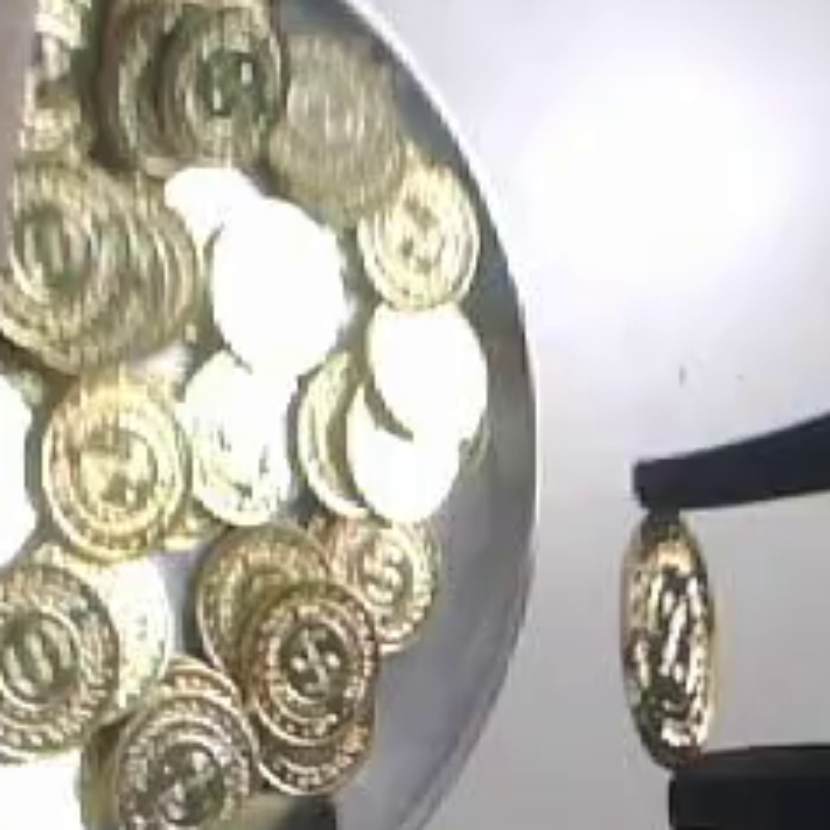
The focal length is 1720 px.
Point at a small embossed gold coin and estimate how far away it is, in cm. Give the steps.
Location: (667, 628)
Edge pixels: (667, 516), (667, 765)
Size in the image = 765 - 516 = 249 px
Real size ≈ 3.5 cm
Distance = focal length × real size / size in the image = 1720 × 3.5 / 249 = 24.2 cm
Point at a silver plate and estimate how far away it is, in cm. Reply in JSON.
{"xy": [436, 698], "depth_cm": 37.4}
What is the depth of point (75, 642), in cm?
29.9
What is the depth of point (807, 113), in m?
0.56
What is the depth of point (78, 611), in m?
0.30
